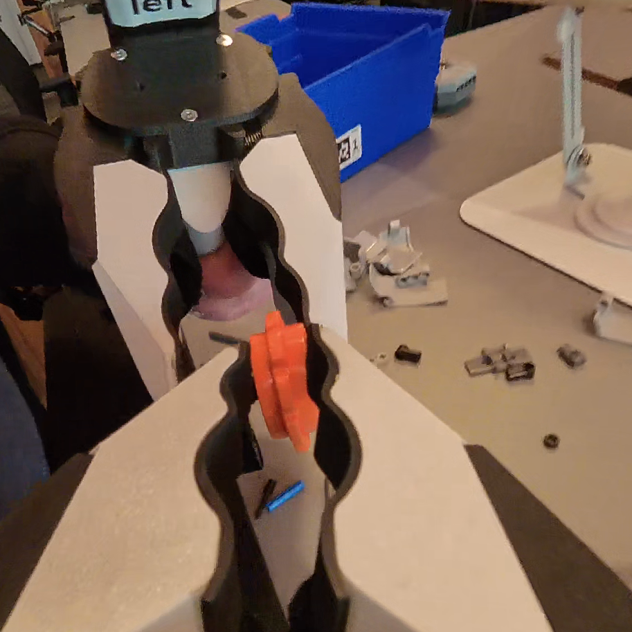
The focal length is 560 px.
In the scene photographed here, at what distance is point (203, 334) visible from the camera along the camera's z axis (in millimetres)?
411

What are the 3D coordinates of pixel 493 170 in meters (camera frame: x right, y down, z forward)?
(0.156, -0.124, 0.542)

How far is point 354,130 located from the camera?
0.542 m

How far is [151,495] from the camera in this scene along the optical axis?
7.9 centimetres

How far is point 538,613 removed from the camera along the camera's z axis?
66 mm

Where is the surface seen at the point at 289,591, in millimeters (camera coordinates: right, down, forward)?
(-14, 133, 250)

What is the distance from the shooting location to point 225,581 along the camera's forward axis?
6.7 cm

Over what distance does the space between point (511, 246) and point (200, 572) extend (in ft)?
1.371

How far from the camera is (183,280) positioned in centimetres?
21.5

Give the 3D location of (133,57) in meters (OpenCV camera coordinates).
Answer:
(-0.071, -0.094, 0.221)

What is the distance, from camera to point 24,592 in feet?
0.205

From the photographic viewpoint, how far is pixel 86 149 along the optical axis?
0.199m

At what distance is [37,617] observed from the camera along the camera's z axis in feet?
0.196
